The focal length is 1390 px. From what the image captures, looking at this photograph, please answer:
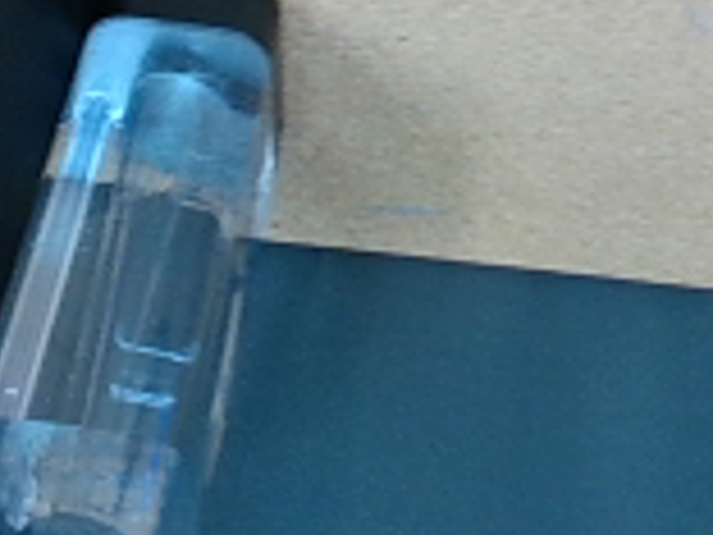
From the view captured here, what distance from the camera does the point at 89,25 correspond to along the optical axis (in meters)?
0.585

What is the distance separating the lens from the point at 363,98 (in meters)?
0.647

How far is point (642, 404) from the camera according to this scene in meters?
0.723

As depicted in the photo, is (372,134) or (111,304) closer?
(111,304)

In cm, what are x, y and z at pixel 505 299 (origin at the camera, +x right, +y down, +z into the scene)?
(8.0, 1.7, 75.0)

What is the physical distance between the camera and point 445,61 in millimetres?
616

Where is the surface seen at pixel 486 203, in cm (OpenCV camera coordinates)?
(6.6, -3.3, 70.9)

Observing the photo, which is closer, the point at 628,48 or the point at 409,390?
the point at 628,48

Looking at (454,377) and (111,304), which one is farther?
(454,377)

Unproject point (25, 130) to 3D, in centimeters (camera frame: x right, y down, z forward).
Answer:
(-12.3, -5.1, 52.4)

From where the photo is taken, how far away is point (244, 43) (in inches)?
22.60

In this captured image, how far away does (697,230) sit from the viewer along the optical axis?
706 mm

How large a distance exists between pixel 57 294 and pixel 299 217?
0.231 metres

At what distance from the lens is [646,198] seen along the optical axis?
0.687 meters

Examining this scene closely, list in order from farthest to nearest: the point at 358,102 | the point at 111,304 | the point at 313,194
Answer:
the point at 313,194 → the point at 358,102 → the point at 111,304

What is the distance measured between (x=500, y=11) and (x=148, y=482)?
9.54 inches

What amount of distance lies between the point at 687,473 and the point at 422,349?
148 mm

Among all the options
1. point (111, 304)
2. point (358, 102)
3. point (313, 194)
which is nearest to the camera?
point (111, 304)

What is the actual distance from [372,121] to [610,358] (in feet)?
0.614

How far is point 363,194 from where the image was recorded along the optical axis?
716 mm

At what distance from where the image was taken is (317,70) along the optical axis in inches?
24.96

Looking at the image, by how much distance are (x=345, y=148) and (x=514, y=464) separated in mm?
181

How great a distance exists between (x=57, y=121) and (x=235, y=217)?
8.0 cm
